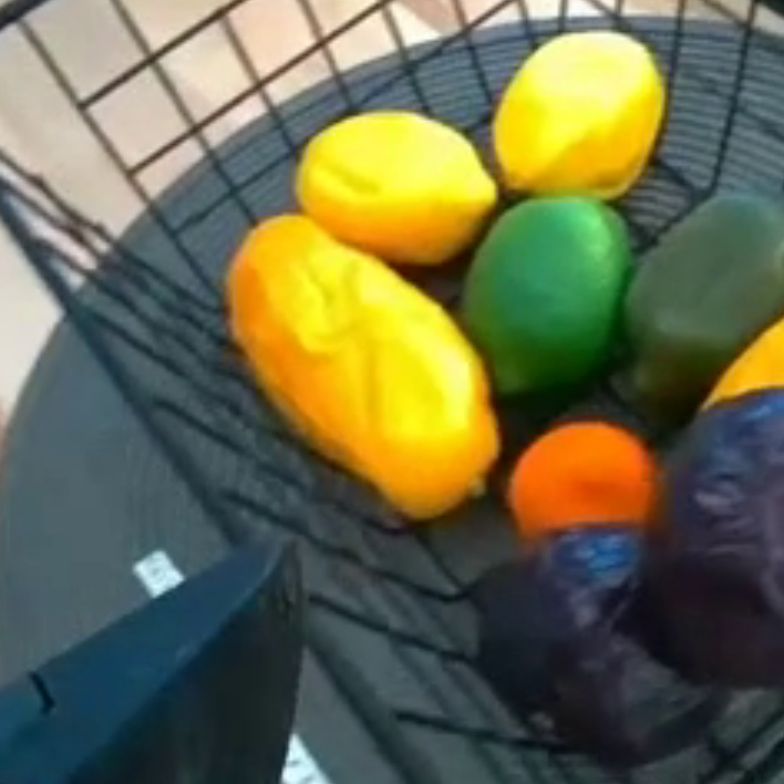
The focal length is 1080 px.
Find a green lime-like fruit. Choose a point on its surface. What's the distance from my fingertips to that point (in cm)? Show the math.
Where the fingertips would meet: at (622, 575), depth ≈ 10.9 cm
Green lime-like fruit: at (549, 260), depth ≈ 32.3 cm
Ahead = object depth - fingertip depth = 32.3 - 10.9 = 21.4 cm
Right of the fingertips ≈ -0.1 cm
Down from the fingertips ≈ -5.7 cm
Total distance = sqrt(ahead^2 + right^2 + down^2) = sqrt(21.4^2 + (-0.1)^2 + (-5.7)^2) = 22.1 cm
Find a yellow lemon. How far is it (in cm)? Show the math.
Pixel: (579, 117)
Opposite edges: (496, 116), (662, 116)
Size in pixels = 662 - 496 = 166 px
Actual size ≈ 5.7 cm
Depth = focal length * actual size / size in pixels = 1080 * 5.7 / 166 = 37.1 cm
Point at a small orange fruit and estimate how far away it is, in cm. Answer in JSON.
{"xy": [586, 470], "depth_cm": 30.2}
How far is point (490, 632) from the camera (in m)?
0.27
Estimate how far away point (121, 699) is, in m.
0.07
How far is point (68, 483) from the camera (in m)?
0.36
